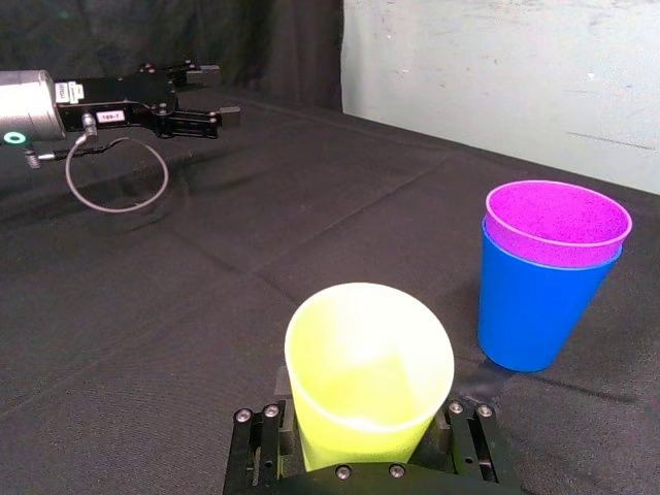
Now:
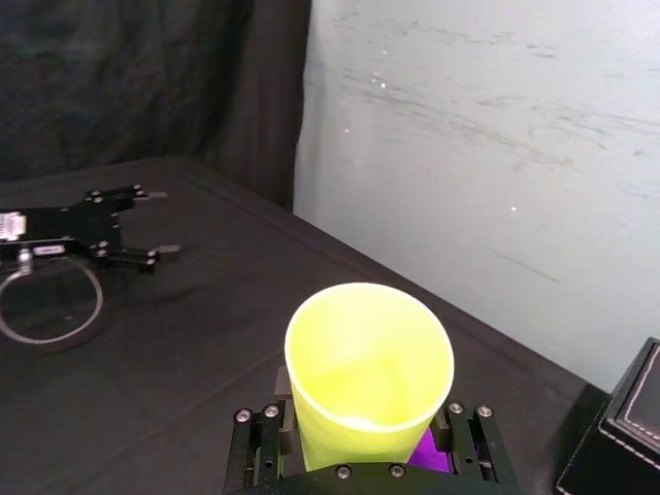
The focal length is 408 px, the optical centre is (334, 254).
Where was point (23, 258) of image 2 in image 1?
[87, 121]
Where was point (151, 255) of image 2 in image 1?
[212, 115]
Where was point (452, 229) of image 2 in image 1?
[517, 118]
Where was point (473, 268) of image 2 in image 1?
[545, 157]
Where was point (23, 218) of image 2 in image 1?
[80, 86]
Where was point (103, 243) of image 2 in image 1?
[163, 105]
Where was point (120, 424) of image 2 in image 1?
[201, 275]
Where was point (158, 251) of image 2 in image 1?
[219, 112]
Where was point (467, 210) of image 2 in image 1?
[534, 91]
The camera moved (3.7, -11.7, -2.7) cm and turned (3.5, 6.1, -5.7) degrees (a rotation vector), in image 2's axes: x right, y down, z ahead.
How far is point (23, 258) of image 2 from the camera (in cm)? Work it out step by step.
Match in image 1: (87, 121)
Lens distortion: small
With the camera's turn undone = (87, 121) rotated by (-3.5, -6.1, 5.7) degrees = (44, 112)
Disparity in y = 112 - 258 = -146 px
Pixels from centre = 112 - 254 = -142 px
Depth = (focal length * move down - pixels from centre * move ahead) / disparity = (408 * (-11.7) - (-142) * (-2.7)) / (-146) = (-4773.6 - 383.4) / (-146) = -5157 / (-146) = 35.3 cm
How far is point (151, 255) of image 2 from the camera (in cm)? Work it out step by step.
Match in image 1: (212, 115)
Lens distortion: small
With the camera's turn undone = (212, 115) rotated by (-3.5, -6.1, 5.7) degrees = (180, 124)
Disparity in y = 124 - 255 = -131 px
Pixels from centre = 124 - 254 = -130 px
Depth = (focal length * move down - pixels from centre * move ahead) / disparity = (408 * (-11.7) - (-130) * (-2.7)) / (-131) = (-4773.6 - 351) / (-131) = -5124.6 / (-131) = 39.1 cm
